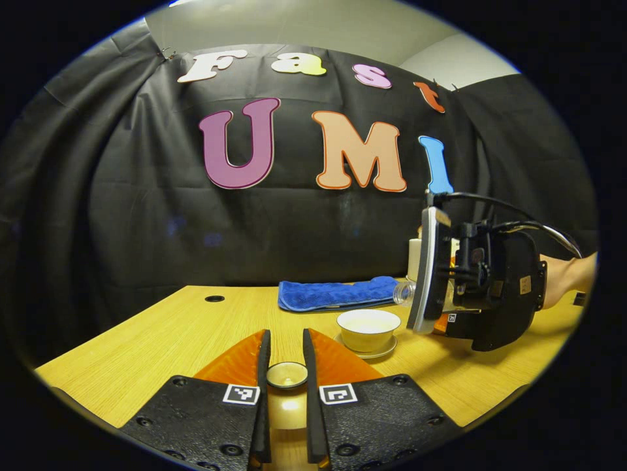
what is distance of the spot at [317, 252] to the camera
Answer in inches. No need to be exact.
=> Approx. 25 inches
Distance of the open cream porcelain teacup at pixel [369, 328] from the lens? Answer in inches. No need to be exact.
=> Approx. 9 inches
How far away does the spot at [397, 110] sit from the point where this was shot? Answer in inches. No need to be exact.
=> Approx. 27 inches
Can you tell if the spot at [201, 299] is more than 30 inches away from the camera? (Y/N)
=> N
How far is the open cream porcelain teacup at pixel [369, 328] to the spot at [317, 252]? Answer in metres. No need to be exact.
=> Approx. 0.42 metres
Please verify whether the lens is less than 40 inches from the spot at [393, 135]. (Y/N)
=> Y
